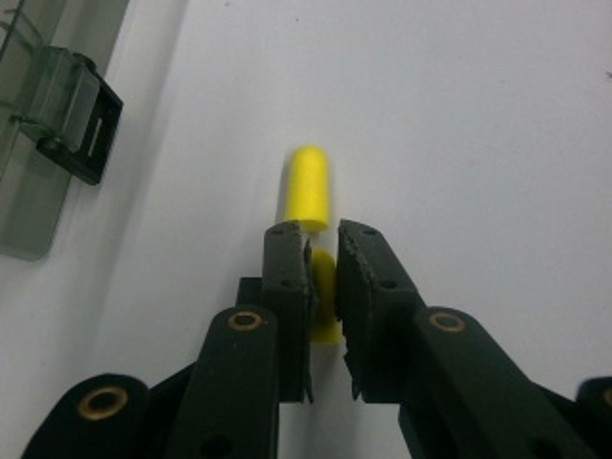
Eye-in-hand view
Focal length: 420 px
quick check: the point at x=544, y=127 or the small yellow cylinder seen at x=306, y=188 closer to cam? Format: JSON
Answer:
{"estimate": "small yellow cylinder seen at x=306, y=188"}
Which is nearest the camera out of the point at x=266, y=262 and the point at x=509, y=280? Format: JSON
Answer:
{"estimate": "point at x=266, y=262"}
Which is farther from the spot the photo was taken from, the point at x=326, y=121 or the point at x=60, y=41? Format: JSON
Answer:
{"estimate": "point at x=326, y=121"}
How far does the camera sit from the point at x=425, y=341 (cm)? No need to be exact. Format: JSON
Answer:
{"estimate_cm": 7}
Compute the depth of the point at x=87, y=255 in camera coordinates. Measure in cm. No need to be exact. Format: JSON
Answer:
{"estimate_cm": 12}
